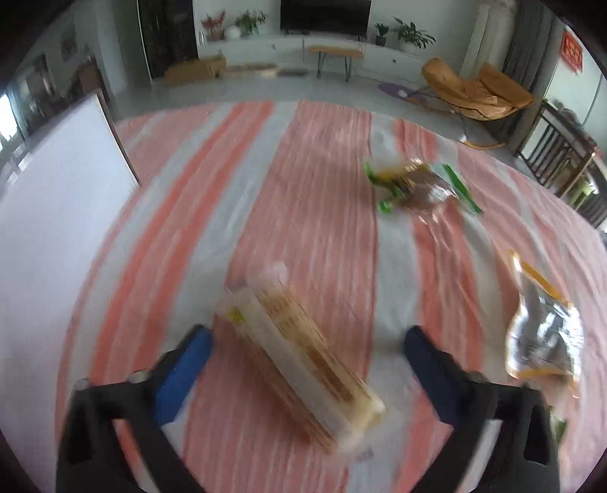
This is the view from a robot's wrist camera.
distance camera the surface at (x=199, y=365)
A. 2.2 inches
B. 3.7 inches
B
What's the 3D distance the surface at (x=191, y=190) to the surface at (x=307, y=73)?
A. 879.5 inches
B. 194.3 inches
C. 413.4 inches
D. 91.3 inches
D
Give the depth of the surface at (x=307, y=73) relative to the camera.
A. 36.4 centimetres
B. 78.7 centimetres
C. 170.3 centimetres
C
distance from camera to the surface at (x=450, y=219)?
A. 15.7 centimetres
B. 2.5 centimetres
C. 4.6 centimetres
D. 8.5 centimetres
A
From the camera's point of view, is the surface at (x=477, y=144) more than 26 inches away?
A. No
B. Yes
B
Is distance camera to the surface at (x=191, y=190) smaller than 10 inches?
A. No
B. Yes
B
